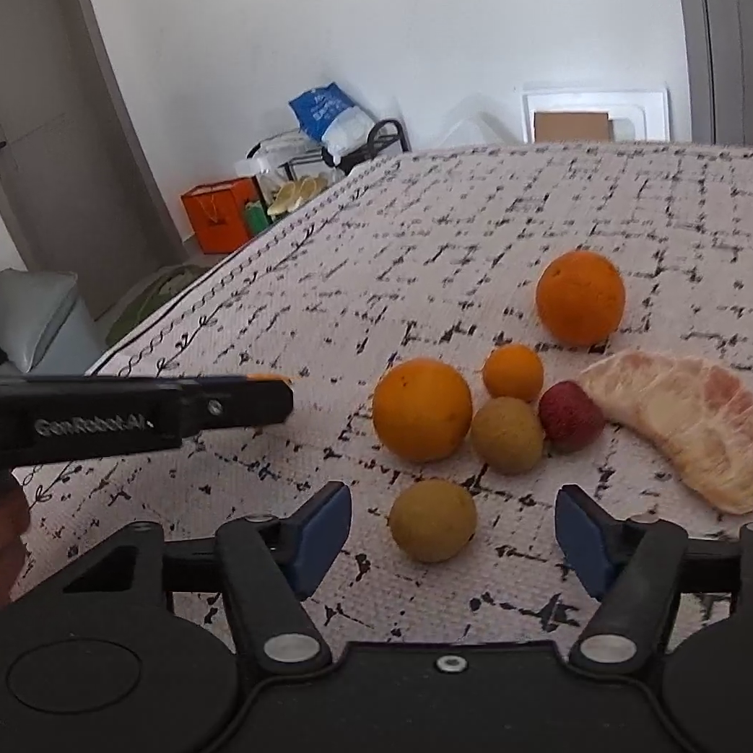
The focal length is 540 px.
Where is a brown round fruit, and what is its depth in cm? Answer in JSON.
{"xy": [434, 514], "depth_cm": 16.0}
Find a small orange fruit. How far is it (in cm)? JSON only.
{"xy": [582, 286], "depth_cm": 21.9}
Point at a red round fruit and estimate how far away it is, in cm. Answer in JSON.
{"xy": [570, 416], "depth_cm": 18.2}
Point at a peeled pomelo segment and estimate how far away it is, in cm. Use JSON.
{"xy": [690, 406], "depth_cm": 17.5}
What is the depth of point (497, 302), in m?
0.27
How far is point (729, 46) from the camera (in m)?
1.19
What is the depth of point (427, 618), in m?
0.15
